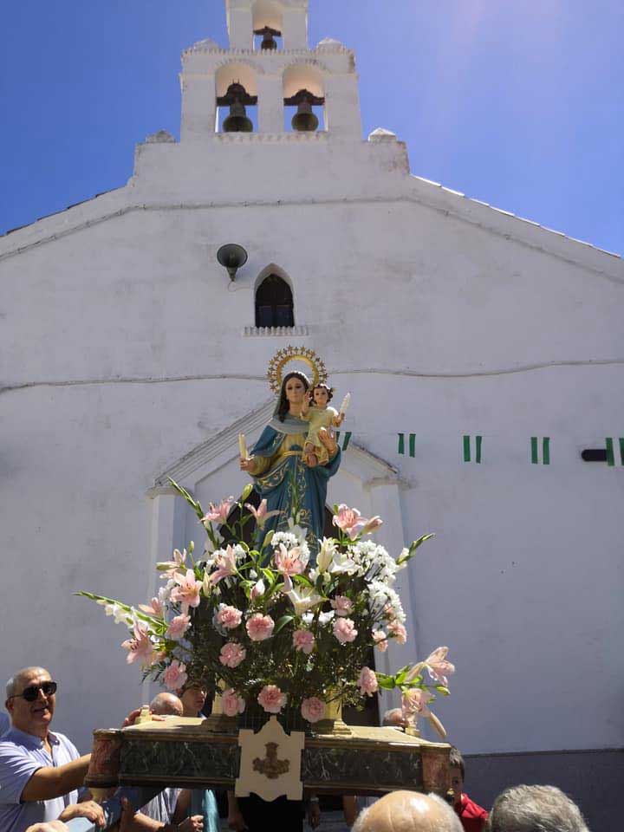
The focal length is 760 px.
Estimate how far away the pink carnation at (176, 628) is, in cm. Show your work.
Opposite edges: (186, 614), (171, 639)
True span ≈ 11.9 cm
Span in pixels = sqrt((186 - 171)^2 + (639 - 614)^2) = 29 px
Distance from the camera = focal length * true span / span in pixels = 760 * 11.9 / 29 = 311.9 cm
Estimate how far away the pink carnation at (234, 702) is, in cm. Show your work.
Opposite edges: (233, 688), (233, 717)
True span ≈ 11.2 cm
Span in pixels = 717 - 688 = 29 px
Distance from the camera = focal length * true span / span in pixels = 760 * 11.2 / 29 = 293.5 cm
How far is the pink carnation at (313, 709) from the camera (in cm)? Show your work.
Opposite edges: (313, 697), (313, 724)
True span ≈ 10.6 cm
Span in pixels = 724 - 697 = 27 px
Distance from the camera = focal length * true span / span in pixels = 760 * 10.6 / 27 = 298.4 cm
